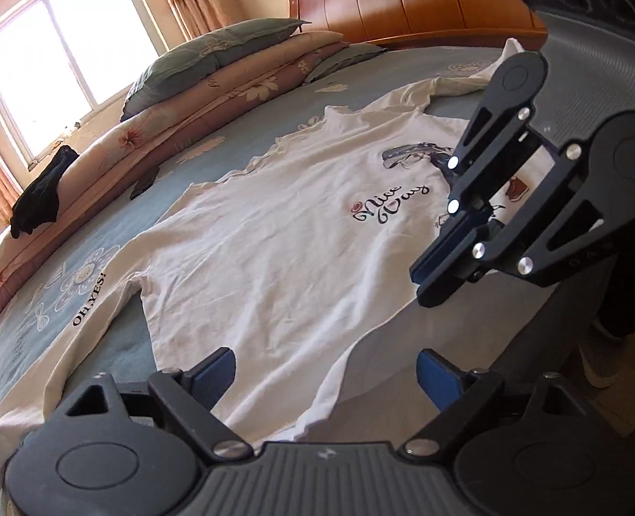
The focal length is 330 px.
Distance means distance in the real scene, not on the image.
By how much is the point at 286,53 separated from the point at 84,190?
85.4 cm

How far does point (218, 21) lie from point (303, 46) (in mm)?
1522

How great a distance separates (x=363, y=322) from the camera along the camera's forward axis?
21.4cm

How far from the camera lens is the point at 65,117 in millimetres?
1820

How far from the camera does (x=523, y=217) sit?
11.4cm

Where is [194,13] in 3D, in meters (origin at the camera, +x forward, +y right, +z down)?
(1.847, -0.949, -1.879)

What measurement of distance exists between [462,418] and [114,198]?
1097mm

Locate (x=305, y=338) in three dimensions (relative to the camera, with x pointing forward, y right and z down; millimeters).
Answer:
(221, -9, 56)

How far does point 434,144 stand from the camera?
36.2 cm

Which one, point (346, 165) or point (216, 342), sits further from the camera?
point (346, 165)

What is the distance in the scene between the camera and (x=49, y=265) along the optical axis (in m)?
0.703

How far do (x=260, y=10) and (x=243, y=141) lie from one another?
2.056 metres

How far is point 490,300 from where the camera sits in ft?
0.574

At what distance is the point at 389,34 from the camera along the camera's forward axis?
1116 mm

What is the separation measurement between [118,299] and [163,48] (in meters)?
2.614

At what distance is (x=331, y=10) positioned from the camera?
129.1cm

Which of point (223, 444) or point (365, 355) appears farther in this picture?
point (365, 355)

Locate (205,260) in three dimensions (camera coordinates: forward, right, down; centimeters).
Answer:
(34.2, -12.2, 0.2)

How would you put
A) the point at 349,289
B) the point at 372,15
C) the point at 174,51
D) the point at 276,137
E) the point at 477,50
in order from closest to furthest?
the point at 349,289 < the point at 276,137 < the point at 477,50 < the point at 174,51 < the point at 372,15

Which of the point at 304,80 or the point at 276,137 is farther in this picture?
the point at 304,80

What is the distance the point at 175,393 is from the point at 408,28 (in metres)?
1.394

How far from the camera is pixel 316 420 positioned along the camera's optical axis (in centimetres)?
14.0

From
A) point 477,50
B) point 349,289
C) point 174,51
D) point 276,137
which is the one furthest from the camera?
point 174,51
